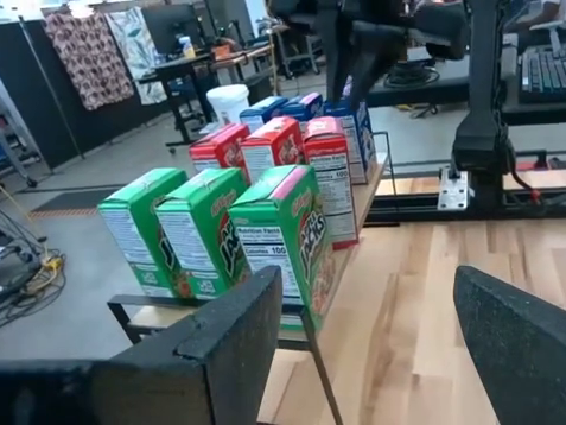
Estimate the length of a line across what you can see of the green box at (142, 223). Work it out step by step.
Physical size ≈ 11.3 cm
Edges: (142, 176), (144, 291)
Apparent size = √((144 − 142)² + (291 − 176)²) = 115 px
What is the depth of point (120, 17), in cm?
515.5
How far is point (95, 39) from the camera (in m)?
5.00
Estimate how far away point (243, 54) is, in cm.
461.2
